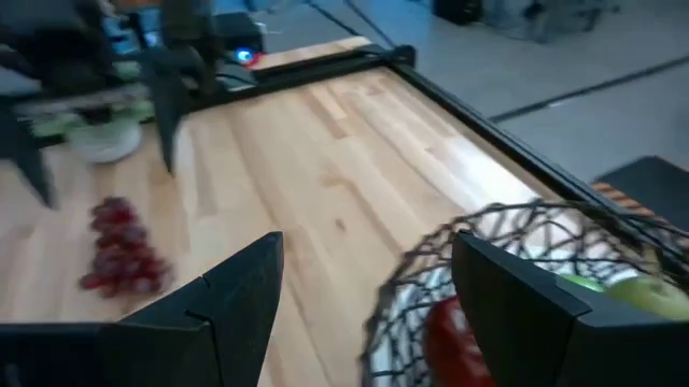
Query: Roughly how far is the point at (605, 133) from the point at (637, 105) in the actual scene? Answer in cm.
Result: 45.4 cm
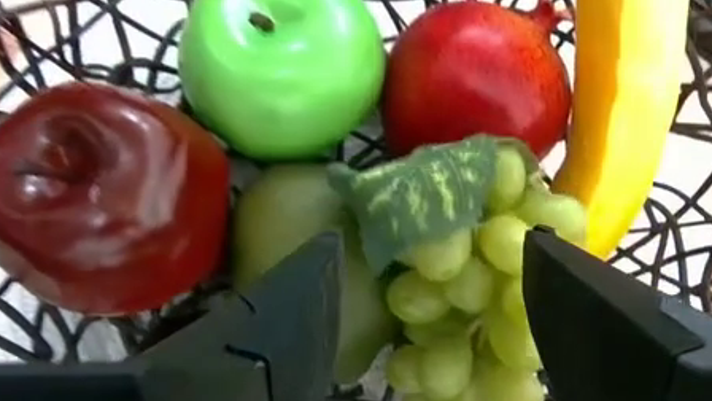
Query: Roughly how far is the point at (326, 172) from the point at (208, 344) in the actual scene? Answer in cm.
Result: 12.3 cm
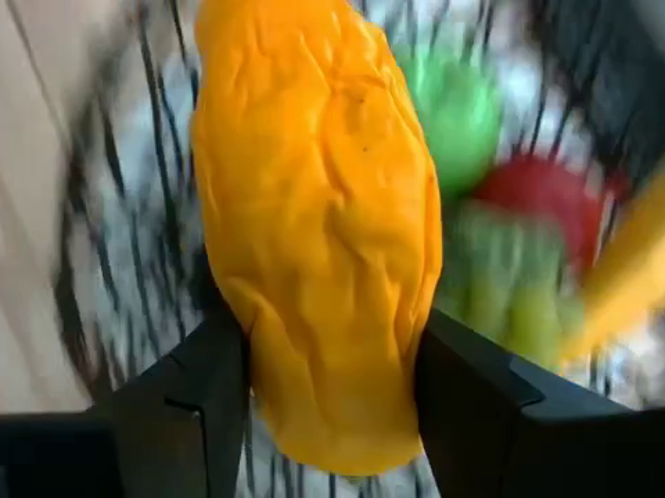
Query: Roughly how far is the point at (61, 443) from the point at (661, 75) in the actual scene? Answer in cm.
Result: 31.0 cm
